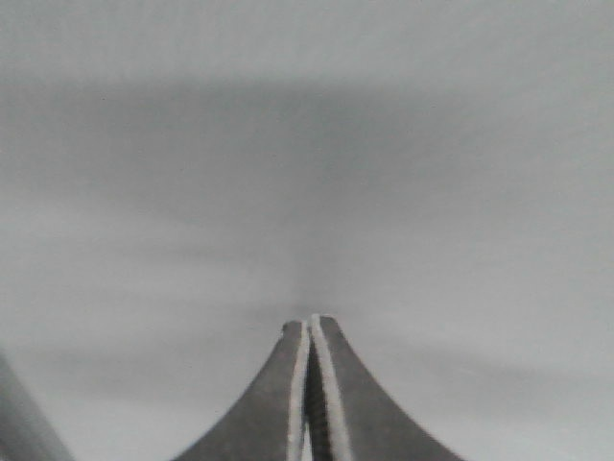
<question>How much distance separates the camera from point (x=87, y=197), in millimetres? A rough figure will do.</question>
<answer>139mm or so.</answer>
<question>Pick the nearer of point (x=344, y=61) and point (x=268, y=277).</question>
<answer>Point (x=344, y=61), it seems.</answer>
<question>Which is nearest the camera out of point (x=453, y=128) and point (x=166, y=284)?</question>
<answer>It's point (x=453, y=128).</answer>
<question>Please tell me the depth of point (x=251, y=299) as seen from the camera. In millimetres, please. A rough figure will do.</question>
<answer>Depth: 153mm.</answer>
<question>Based on this photo, what's the distance between point (x=344, y=61) and point (x=453, y=128), in millimetres? A rough figure will do.</question>
<answer>The distance is about 30mm.</answer>
